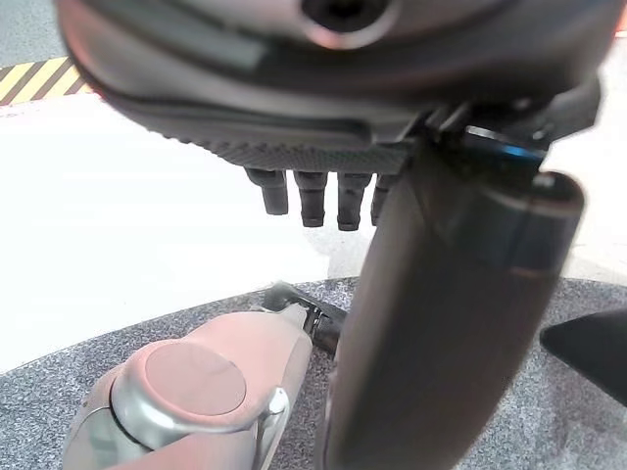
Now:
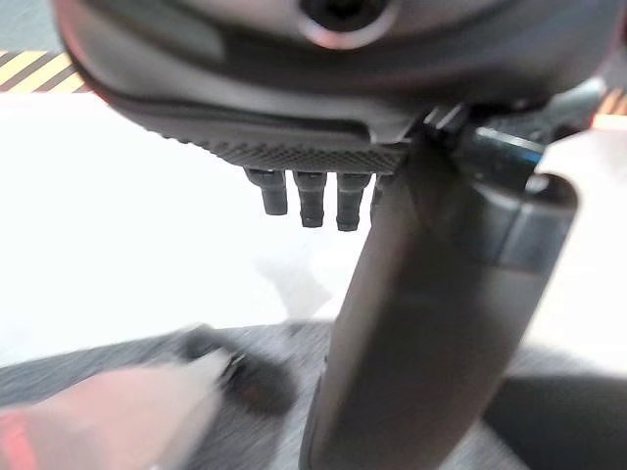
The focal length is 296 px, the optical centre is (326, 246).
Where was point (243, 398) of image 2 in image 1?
[323, 344]
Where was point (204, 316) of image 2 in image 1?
[280, 273]
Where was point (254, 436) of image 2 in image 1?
hidden
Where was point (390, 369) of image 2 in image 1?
on the gripper
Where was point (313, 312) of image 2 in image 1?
hidden
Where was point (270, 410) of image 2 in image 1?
hidden
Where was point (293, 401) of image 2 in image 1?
hidden
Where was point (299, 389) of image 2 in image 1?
hidden
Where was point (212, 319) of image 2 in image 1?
[287, 275]
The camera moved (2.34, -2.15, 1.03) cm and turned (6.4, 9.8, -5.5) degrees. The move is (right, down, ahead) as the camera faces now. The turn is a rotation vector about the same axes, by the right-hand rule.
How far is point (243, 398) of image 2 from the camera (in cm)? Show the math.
In image 1: (323, 344)
Lens distortion: small
Without the rotation = (323, 344) rotated by (-6.4, -9.8, 5.5) degrees = (259, 381)
Shift in y = 381 − 398 = -17 px
Pixels from centre = 381 − 246 = 135 px
Depth = (focal length × move down − pixels from centre × move ahead) ÷ shift = (296 × (-2.15) − 135 × 1.03) ÷ (-17) = (-636.4 − 139.05) ÷ (-17) = -775.45 ÷ (-17) = 45.6 cm
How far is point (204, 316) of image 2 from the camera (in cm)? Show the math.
In image 1: (280, 273)
Lens distortion: small
Without the rotation = (280, 273) rotated by (-6.4, -9.8, 5.5) degrees = (221, 301)
Shift in x = 221 − 204 = 17 px
Pixels from centre = 221 − 326 = -105 px
Depth = (focal length × move right − pixels from centre × move ahead) ÷ shift = (296 × 2.34 − (-105) × 1.03) ÷ 17 = (692.64 − (-108.15)) ÷ 17 = 800.79 ÷ 17 = 47.1 cm
